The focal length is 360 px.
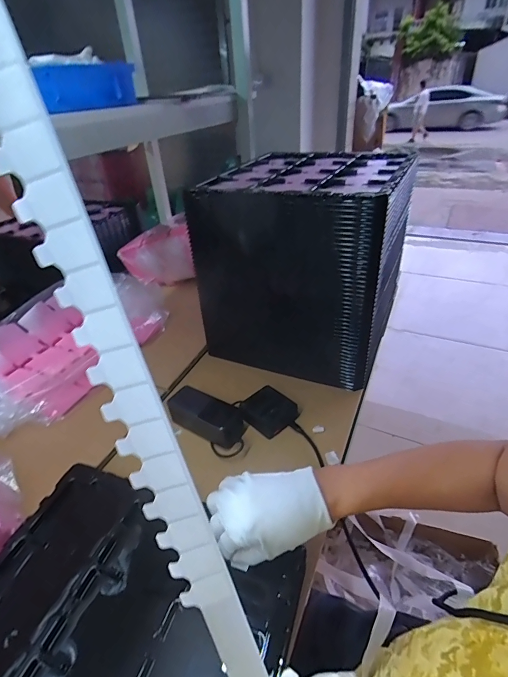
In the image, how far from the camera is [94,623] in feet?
1.22

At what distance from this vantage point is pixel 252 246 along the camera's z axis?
25.51 inches

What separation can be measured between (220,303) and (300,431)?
0.31m

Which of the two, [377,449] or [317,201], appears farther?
[377,449]

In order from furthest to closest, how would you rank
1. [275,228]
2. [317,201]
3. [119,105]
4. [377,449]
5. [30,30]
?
1. [377,449]
2. [30,30]
3. [119,105]
4. [275,228]
5. [317,201]

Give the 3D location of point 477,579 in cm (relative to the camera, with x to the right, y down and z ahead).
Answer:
(51.0, 55.1, 82.7)

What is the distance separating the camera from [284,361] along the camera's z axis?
78.5 cm

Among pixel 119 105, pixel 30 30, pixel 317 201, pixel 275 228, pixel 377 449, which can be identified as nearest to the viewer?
pixel 317 201

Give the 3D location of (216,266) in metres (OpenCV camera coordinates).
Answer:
(-0.072, -0.138, 0.699)

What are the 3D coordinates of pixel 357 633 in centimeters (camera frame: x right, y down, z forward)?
(14.1, 40.2, 49.2)

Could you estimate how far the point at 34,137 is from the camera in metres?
0.15

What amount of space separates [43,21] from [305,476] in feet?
4.31

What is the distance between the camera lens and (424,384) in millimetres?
1857

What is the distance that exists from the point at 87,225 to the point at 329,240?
465 mm

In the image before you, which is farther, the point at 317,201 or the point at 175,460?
the point at 317,201

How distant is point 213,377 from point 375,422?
138.2 cm

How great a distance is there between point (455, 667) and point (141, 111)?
35.88 inches

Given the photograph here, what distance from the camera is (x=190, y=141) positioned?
1.08m

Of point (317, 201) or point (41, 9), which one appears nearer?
point (317, 201)

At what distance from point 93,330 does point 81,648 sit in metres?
0.37

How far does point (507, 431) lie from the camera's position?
178.0 cm

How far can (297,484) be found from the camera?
1.247 ft

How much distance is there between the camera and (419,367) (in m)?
1.90
